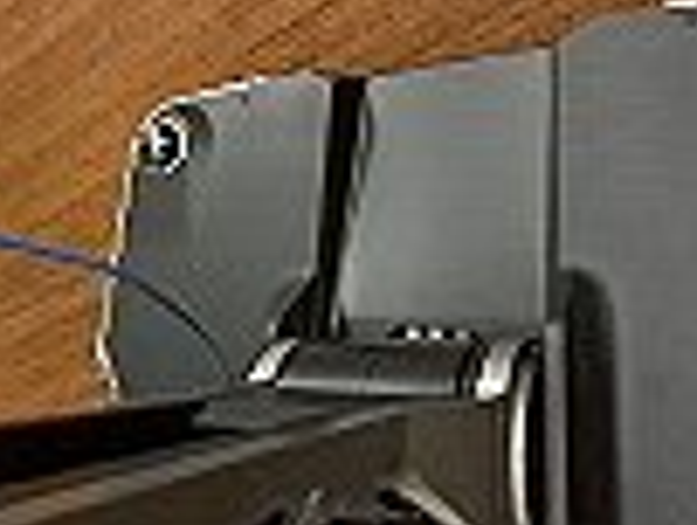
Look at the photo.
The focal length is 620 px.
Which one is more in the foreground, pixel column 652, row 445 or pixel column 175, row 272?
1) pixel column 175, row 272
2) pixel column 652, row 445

2)

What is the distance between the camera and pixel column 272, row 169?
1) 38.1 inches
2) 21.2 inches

2)

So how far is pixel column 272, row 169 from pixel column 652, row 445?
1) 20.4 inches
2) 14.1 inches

2)

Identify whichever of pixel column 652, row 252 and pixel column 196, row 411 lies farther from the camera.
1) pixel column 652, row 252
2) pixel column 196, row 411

1)

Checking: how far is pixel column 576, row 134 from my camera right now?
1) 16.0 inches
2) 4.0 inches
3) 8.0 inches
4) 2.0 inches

1)

